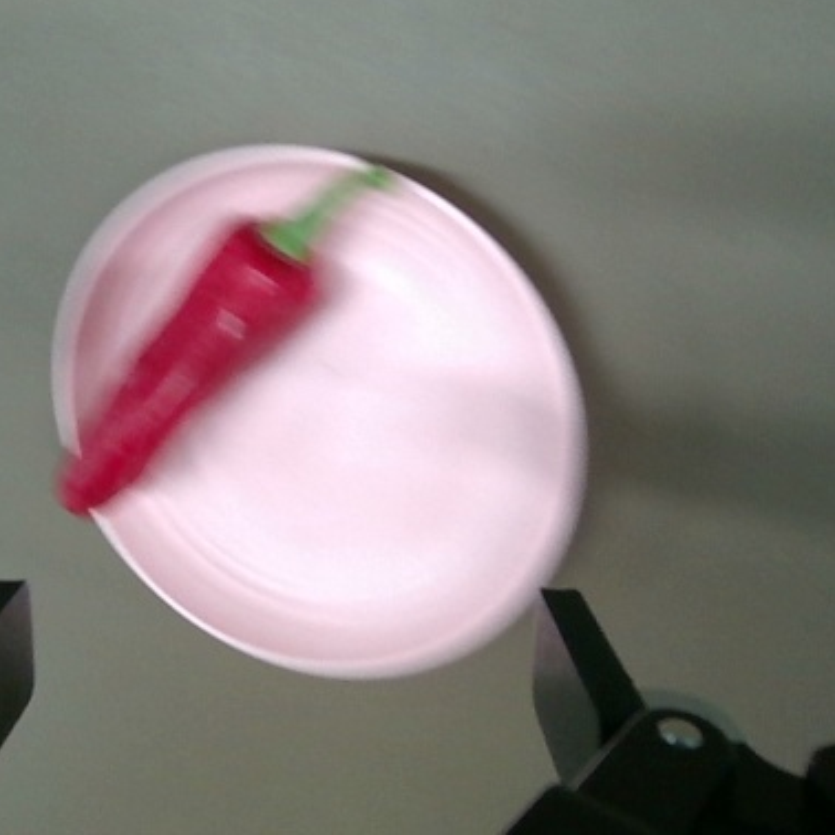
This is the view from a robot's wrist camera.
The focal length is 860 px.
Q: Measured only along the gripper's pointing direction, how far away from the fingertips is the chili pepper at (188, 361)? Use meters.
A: 0.138 m
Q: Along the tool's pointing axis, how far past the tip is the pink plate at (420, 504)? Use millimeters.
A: 153 mm
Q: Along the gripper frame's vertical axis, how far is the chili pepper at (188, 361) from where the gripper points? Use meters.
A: up: 0.034 m
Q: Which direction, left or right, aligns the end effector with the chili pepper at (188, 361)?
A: left
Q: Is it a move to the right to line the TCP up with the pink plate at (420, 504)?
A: yes
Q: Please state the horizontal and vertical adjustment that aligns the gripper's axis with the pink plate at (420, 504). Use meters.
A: right: 0.041 m and down: 0.022 m
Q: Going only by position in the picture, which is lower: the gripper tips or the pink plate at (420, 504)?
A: the gripper tips
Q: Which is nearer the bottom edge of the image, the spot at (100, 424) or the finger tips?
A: the finger tips
